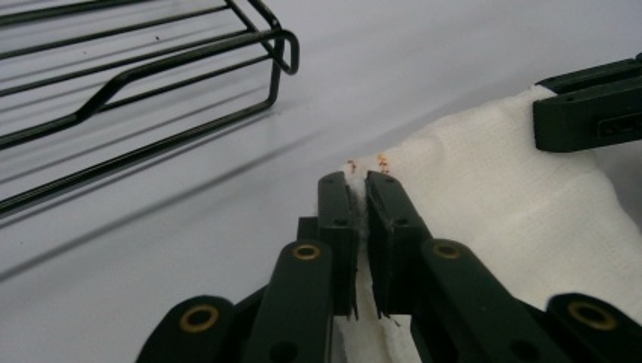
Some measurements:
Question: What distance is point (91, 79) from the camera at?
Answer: 15.7 centimetres.

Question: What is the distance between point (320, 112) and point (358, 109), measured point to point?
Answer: 2.1 centimetres.

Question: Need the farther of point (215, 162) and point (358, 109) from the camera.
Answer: Point (358, 109).

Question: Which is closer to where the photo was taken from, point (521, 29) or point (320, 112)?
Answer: Point (320, 112).

